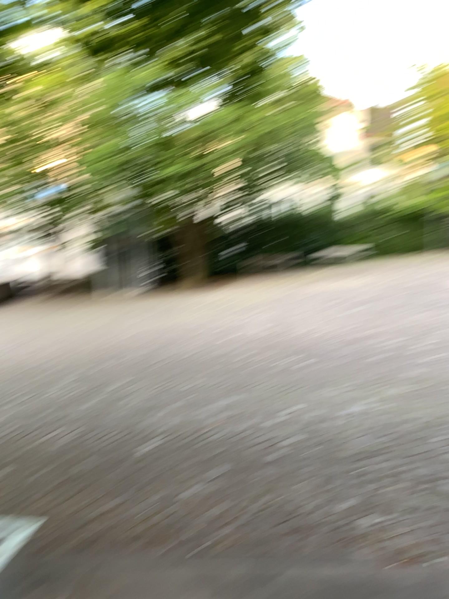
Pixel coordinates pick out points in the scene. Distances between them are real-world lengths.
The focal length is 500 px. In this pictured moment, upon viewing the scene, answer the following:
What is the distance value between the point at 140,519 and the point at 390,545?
148 cm

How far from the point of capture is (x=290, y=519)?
2.97 meters

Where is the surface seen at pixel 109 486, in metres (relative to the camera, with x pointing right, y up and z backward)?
(-0.84, -1.37, -3.62)

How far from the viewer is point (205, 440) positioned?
4324 mm

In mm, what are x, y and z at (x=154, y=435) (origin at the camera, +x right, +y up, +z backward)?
(-652, -1261, -4574)

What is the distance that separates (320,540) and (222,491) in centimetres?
87

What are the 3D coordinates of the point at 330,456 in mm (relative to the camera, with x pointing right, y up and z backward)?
(788, -1198, -3768)

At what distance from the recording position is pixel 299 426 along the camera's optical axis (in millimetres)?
4410

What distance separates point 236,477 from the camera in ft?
11.8

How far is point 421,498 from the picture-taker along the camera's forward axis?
310 centimetres

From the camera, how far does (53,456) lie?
4.33 m

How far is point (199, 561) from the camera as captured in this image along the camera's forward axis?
2.56 metres

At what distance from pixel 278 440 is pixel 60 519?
1.80 m

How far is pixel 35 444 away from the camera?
185 inches

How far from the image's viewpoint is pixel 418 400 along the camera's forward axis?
15.3 feet
